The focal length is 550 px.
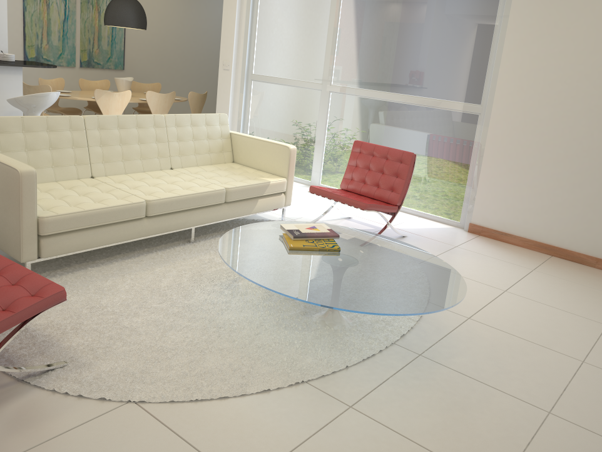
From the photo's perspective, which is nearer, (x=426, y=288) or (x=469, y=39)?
(x=426, y=288)

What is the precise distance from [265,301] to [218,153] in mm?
2260

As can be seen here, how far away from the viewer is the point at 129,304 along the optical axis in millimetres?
3354

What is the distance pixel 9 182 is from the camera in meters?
3.33

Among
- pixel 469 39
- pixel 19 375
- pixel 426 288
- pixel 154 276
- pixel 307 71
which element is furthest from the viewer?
pixel 307 71

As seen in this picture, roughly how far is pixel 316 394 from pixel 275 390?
19 cm

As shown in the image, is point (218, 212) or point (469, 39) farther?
point (469, 39)

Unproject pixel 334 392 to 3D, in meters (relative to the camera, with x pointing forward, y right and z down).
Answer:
(2.73, 0.16, 0.80)

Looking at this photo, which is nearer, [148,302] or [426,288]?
[426,288]

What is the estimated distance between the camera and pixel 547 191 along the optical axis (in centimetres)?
514

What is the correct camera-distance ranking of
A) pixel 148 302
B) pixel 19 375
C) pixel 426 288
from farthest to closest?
pixel 148 302 → pixel 426 288 → pixel 19 375

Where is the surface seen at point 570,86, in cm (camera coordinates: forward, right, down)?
(485, 239, -124)

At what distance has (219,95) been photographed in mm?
7481

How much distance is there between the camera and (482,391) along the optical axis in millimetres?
2874

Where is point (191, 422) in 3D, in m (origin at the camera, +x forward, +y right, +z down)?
(2.40, -0.46, 0.83)

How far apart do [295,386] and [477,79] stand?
3908 mm

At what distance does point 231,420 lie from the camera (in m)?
2.45

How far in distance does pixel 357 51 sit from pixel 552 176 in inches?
99.7

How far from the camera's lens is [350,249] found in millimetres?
3522

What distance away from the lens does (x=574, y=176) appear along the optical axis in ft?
16.3

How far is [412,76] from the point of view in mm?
5843

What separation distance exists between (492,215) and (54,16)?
705 cm

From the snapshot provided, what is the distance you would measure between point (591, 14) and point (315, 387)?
4.02 m
